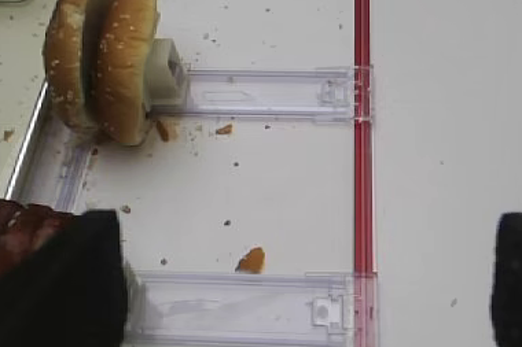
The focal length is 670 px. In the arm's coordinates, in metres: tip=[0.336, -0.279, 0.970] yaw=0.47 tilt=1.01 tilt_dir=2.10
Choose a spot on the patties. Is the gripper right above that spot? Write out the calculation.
Patties: pixel (4, 243)
Going straight down, the gripper lands: below the picture
Offset right in the picture: about -0.144 m
Offset up in the picture: about 0.070 m
Picture right, in the arm's axes = (cos(yaw), sin(yaw)) = (cos(0.47), sin(0.47)) = (0.892, 0.453)
Picture up, in the arm's axes = (-sin(yaw), cos(yaw)) = (-0.453, 0.892)
Move = offset right * picture right + offset up * picture up = -0.144 * (0.892, 0.453) + 0.070 * (-0.453, 0.892) = (-0.160, -0.003) m
New position = tip + move = (0.336, -0.279) + (-0.160, -0.003) = (0.176, -0.282) m
Distance to move = sqrt((-0.160)^2 + (-0.003)^2) = 0.160 m
Lined up (within 0.02 m)? 0.160 >= 0.02, so no
